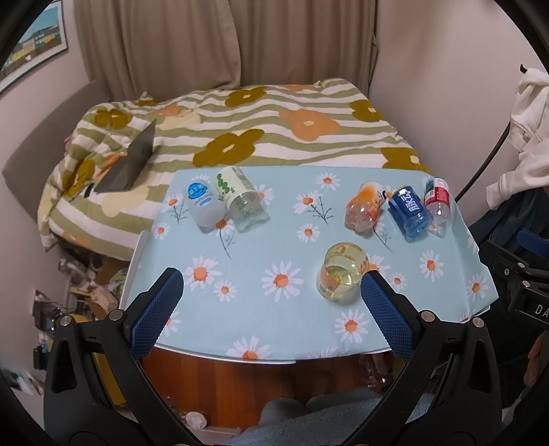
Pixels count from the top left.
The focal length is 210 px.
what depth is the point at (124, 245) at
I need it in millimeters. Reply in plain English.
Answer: Along the camera's viewing axis, the point at (124, 245) is 696 millimeters out.
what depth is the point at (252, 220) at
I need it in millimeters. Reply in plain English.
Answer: Along the camera's viewing axis, the point at (252, 220) is 391 millimeters out.
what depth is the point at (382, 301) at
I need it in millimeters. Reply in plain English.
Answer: Along the camera's viewing axis, the point at (382, 301) is 86 millimeters out.
